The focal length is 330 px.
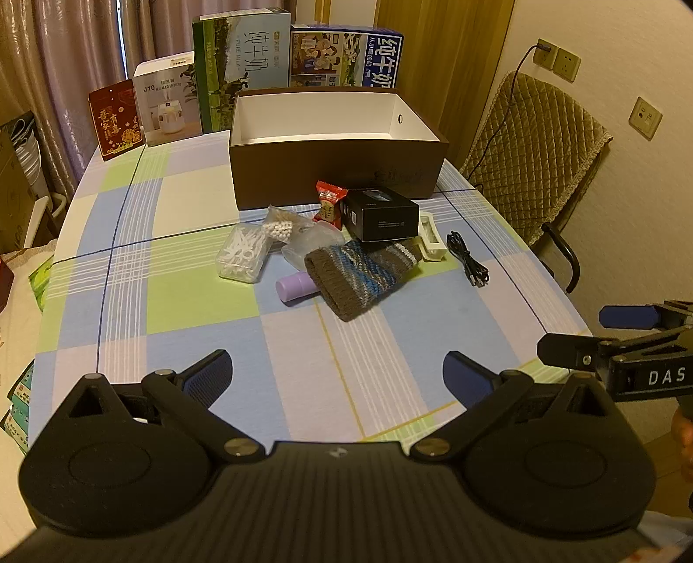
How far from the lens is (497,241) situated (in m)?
0.52

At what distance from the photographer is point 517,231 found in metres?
0.95

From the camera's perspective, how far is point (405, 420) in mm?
325

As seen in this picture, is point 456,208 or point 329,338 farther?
point 456,208

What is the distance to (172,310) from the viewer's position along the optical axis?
371 millimetres

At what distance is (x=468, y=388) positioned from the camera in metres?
0.11

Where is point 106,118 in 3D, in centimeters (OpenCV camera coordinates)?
(-50.4, -34.2, 48.3)

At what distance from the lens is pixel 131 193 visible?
49.9 cm

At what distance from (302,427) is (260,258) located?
0.23 m

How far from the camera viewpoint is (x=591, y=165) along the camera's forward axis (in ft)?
2.33

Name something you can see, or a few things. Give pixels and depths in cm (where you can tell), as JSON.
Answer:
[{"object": "black cable", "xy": [468, 259]}, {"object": "open brown box", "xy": [337, 178], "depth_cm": 49.7}, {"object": "white hair clip", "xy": [431, 239], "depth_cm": 47.9}, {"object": "small black box", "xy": [383, 213], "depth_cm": 41.2}, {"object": "lilac tube", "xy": [296, 288], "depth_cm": 39.5}, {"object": "striped knit sock", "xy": [358, 272], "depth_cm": 41.1}]

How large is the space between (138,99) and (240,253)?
44.0 cm

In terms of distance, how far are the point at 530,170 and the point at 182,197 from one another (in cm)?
94.6

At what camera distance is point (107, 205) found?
18.54 inches

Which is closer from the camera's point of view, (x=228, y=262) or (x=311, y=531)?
(x=311, y=531)

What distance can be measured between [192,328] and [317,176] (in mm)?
289

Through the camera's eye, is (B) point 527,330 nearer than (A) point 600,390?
No

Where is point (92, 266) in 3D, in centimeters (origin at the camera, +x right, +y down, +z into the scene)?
(-39.1, -2.0, 39.0)
